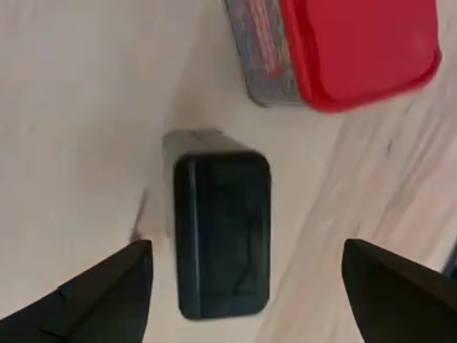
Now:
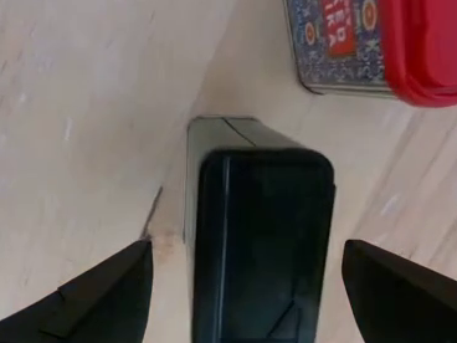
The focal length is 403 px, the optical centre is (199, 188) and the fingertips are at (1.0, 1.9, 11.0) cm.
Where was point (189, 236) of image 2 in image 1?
[171, 229]
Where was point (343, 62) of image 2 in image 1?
[276, 84]
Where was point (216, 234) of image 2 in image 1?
[189, 216]
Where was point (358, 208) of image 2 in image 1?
[310, 195]
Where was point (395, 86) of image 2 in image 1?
[307, 102]
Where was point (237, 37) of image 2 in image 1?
[198, 66]
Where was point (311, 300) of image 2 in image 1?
[262, 259]
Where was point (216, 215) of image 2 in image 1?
[187, 203]
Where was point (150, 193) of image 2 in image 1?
[136, 198]
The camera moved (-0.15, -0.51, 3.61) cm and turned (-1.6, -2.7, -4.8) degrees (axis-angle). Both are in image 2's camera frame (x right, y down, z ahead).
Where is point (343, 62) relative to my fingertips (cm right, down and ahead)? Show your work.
Match in image 1: (276, 84)
Lens distortion: small
With the camera's turn undone = (276, 84) rotated by (1.6, 2.7, 4.8) degrees = (306, 78)
Shift in x = 306 - 343 = -37 px
Pixels from centre = 306 - 199 = 107 px
Depth = (focal length * move right - pixels from centre * move ahead) / shift = (403 * (-0.15) - 107 * 3.61) / (-37) = (-60.45 - 386.27) / (-37) = -446.72 / (-37) = 12.1 cm
Right of the camera = (x - centre x) * depth / focal length = (343 - 199) * 12.1 / 403 = 4.3 cm
Down from the camera = (y - centre y) * depth / focal length = (62 - 188) * 12.1 / 403 = -3.8 cm
Offset = (right, down, depth) - fingertips = (4.3, -3.8, 12.1) - (1.0, 1.9, 11.0) = (3.3, -5.7, 1.1) cm
Is that point where the fingertips would close? no
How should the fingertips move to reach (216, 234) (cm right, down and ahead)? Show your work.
Match in image 1: (189, 216)
Lens distortion: small
With the camera's turn undone = (189, 216) rotated by (1.6, 2.7, 4.8) degrees = (206, 205)
Shift in y = 205 - 234 = -29 px
Pixels from centre = 205 - 188 = 17 px
Depth = (focal length * move down - pixels from centre * move ahead) / shift = (403 * (-0.51) - 17 * 3.61) / (-29) = (-205.53 - 61.37) / (-29) = -266.9 / (-29) = 9.2 cm
Right of the camera = (x - centre x) * depth / focal length = (216 - 199) * 9.2 / 403 = 0.4 cm
Down from the camera = (y - centre y) * depth / focal length = (234 - 188) * 9.2 / 403 = 1.1 cm
Offset = (right, down, depth) - fingertips = (0.4, 1.1, 9.2) - (1.0, 1.9, 11.0) = (-0.6, -0.8, -1.8) cm
Is that point where the fingertips would close? maybe
